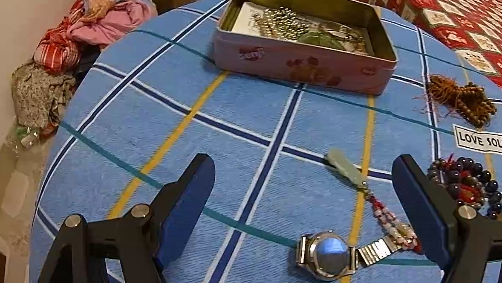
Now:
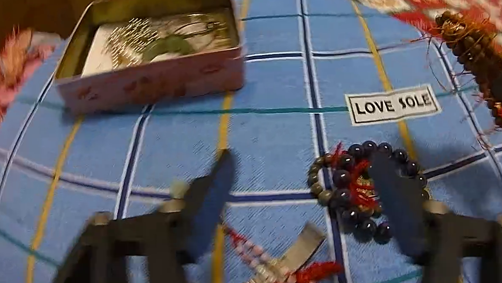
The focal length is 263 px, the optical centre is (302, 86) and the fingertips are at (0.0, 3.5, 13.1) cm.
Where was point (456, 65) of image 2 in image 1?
out of view
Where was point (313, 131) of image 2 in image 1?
[432, 141]
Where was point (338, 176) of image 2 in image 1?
[450, 176]
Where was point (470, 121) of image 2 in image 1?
out of view
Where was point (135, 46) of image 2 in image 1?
[285, 31]
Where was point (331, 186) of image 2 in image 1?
[444, 183]
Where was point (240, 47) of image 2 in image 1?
[395, 62]
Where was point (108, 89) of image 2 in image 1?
[272, 56]
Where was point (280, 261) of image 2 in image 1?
[406, 227]
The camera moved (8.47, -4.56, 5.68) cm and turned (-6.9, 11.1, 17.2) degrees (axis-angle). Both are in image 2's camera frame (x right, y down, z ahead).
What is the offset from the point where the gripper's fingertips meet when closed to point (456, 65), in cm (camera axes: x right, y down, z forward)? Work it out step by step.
Match in image 1: out of view, so can't triangulate
Depth ~ 27.0 cm
Right of the camera ~ 18.1 cm
Down from the camera ~ -2.4 cm
From the fingertips = (right, down, depth) - fingertips = (18.1, -2.4, 27.0) - (0.0, 3.5, 13.1) = (18.1, -5.9, 13.9) cm
Between the fingers? no
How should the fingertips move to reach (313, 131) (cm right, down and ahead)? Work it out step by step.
Match in image 1: (432, 141)
Lens distortion: too large to triangulate
Depth ~ 21.8 cm
Right of the camera = (x - centre x) * depth / focal length = (313 - 302) * 21.8 / 263 = 0.9 cm
Down from the camera = (y - centre y) * depth / focal length = (131 - 86) * 21.8 / 263 = 3.7 cm
From the fingertips = (right, down, depth) - fingertips = (0.9, 3.7, 21.8) - (0.0, 3.5, 13.1) = (0.9, 0.2, 8.7) cm
Between the fingers? no
